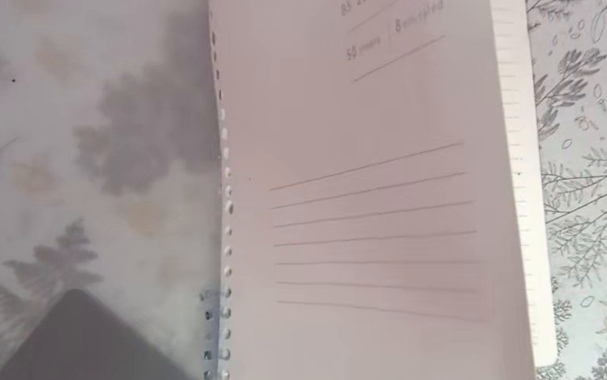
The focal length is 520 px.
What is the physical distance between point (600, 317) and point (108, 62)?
0.303 meters

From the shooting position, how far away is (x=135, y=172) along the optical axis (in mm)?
294

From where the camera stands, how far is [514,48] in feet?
0.959

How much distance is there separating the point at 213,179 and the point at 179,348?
0.268 feet

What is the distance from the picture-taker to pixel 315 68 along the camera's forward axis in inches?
7.54

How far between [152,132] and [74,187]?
1.80 inches

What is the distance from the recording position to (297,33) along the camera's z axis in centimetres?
19.8

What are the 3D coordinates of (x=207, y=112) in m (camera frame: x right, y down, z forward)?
(-0.048, -0.039, 0.297)

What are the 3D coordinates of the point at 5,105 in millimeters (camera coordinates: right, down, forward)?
(-147, -41, 303)

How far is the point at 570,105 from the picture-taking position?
0.286 metres

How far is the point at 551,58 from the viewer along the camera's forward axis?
29.1 centimetres

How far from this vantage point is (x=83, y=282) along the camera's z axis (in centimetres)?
28.7

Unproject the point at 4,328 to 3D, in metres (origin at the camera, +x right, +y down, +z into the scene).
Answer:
(-0.140, 0.063, 0.287)

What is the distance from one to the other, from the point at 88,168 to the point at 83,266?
0.047 metres

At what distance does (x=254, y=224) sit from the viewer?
0.253 meters

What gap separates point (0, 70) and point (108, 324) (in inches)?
5.37

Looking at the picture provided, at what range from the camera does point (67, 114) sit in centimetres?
30.1
